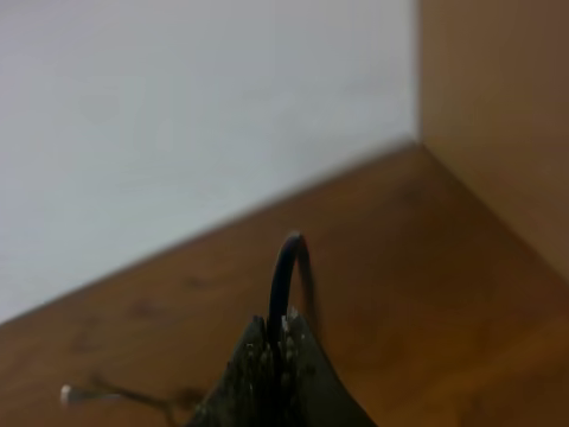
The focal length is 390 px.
Operator: I need to know which of the point at (238, 55) and the point at (119, 210) is farther from the camera. Reply in plain English.
Robot: The point at (119, 210) is deeper.
Operator: What depth would a depth sensor at the camera report for the point at (133, 145)? Reply in plain English.
Robot: Roughly 43.2 centimetres.
Operator: If you stretched a string from the point at (133, 145) straight to the point at (125, 59), how long would it be? Reply in plain English.
Robot: Straight line: 9.8 centimetres.
Operator: Range to the point at (125, 59)? Reply in plain English.
Robot: It's roughly 36.8 centimetres from the lens.
Operator: How much distance separates the camera from the point at (117, 116)? Reply in plain English.
Robot: Approximately 40.3 centimetres.
Operator: dist the point at (119, 210) to the point at (488, 279)? Reply in plain English.
Robot: Looks like 45.3 centimetres.
Operator: Determine the distance from the point at (117, 116) to the point at (238, 55). Reply in plain English.
Robot: Around 14.5 centimetres, point to point.
Operator: So which is further, the point at (488, 279) or the point at (314, 250)? Reply in plain English.
Robot: That would be the point at (314, 250).
